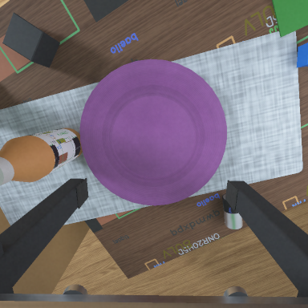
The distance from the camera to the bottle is 8.0 inches.
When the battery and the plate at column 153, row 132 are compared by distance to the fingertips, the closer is the plate.
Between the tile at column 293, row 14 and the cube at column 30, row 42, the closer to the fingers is the cube.
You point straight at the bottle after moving 5.9 inches left and 0.1 inches up.
